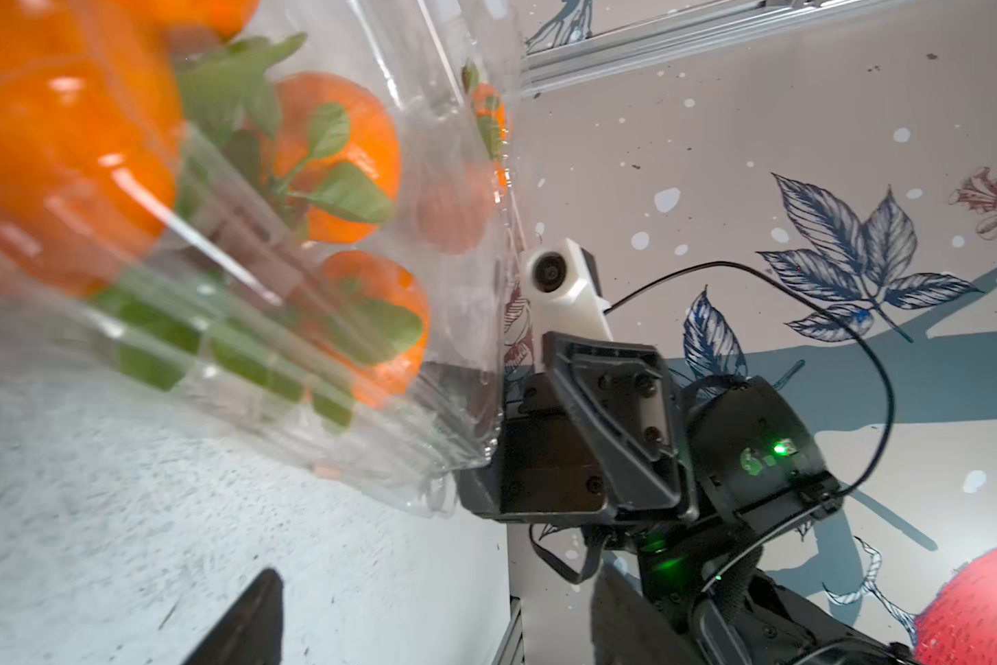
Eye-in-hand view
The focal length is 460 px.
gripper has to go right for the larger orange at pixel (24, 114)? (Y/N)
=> N
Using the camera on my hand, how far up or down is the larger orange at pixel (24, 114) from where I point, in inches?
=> 3.3 inches up
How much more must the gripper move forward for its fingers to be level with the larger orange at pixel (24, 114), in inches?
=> 0.5 inches
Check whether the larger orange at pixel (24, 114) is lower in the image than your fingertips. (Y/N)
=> N
